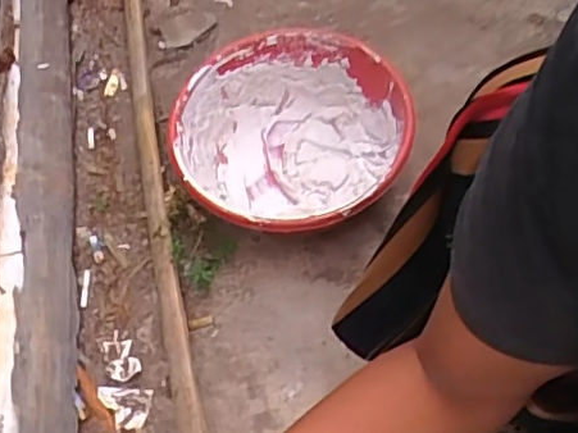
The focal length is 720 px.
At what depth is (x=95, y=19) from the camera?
3.291 feet

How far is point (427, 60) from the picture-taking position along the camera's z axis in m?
0.946

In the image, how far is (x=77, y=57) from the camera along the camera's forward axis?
95.7cm

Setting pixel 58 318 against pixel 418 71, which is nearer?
pixel 58 318

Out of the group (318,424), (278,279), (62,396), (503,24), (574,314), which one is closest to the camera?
(574,314)

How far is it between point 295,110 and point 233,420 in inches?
15.22

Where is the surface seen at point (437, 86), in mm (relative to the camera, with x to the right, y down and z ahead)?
(188, -165, 921)

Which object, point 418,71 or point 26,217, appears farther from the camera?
point 418,71

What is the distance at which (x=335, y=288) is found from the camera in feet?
2.571

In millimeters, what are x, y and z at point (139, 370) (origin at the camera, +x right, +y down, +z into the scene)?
(-156, 160, 739)

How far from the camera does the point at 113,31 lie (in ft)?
3.266

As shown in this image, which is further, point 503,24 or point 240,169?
point 503,24

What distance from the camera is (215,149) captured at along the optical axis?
0.859 meters

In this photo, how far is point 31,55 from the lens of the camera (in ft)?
2.861

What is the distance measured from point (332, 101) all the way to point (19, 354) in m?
0.466

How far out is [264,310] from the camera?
2.549ft

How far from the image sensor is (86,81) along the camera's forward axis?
3.078 ft

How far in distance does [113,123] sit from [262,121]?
188mm

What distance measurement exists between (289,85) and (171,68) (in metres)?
0.174

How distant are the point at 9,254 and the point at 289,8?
523 mm

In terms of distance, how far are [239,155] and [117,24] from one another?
298mm

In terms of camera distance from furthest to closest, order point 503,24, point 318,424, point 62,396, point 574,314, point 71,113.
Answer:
point 503,24 → point 71,113 → point 62,396 → point 318,424 → point 574,314

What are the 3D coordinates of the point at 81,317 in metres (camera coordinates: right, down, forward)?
(-0.225, 0.109, 0.768)
